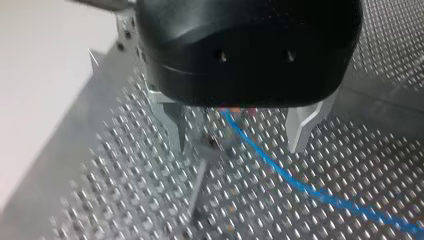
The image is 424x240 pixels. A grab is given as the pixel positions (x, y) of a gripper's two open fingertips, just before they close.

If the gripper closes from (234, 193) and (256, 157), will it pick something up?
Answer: No

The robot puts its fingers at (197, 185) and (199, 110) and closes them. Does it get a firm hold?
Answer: Yes

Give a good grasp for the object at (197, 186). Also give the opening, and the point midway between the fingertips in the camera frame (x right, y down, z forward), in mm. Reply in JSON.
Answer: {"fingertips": [[188, 164], [220, 134]], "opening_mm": 36, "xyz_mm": [-8, 14, 220]}

